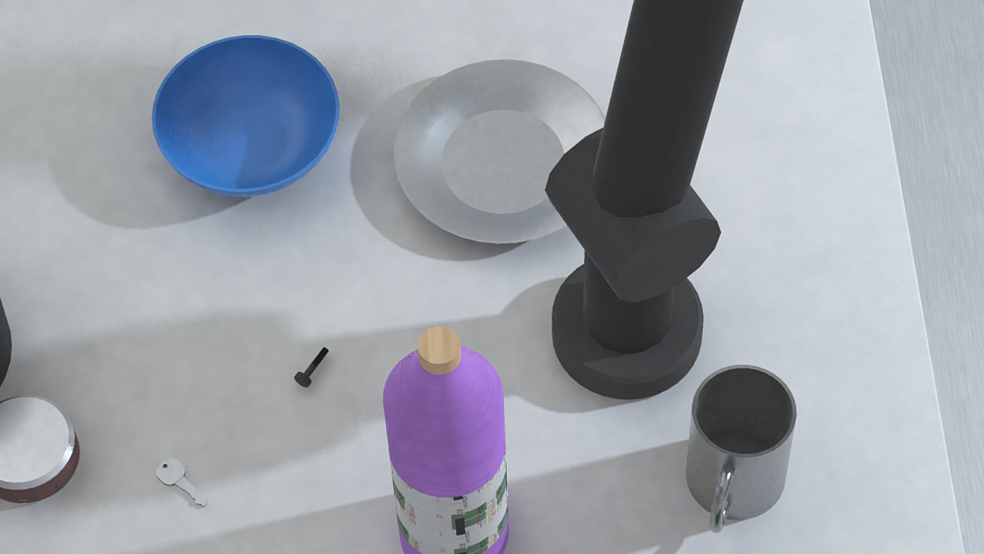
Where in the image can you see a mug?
(743,427)

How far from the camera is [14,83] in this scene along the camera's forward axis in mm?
2354

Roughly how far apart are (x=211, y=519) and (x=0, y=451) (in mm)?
179

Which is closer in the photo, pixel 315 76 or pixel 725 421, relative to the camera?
pixel 725 421

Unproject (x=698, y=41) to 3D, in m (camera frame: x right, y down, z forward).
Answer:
(0.142, -0.162, 1.817)

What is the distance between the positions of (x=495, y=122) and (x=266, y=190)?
0.218 m

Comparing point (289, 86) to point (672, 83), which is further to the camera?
point (289, 86)

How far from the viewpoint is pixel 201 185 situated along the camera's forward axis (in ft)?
7.357

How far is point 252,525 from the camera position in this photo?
2.132 meters

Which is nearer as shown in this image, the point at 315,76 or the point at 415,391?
the point at 415,391

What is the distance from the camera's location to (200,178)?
7.471ft

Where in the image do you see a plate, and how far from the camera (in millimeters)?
(491, 147), 2303 millimeters

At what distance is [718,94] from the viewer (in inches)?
91.78

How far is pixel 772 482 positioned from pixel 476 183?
393mm

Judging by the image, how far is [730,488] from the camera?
207.6 centimetres

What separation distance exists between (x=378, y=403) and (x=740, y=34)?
1.587 ft

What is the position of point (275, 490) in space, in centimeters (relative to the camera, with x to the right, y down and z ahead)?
(-17.5, 17.3, 214.7)

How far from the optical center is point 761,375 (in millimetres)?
2070

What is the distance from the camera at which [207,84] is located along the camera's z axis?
2.325 metres
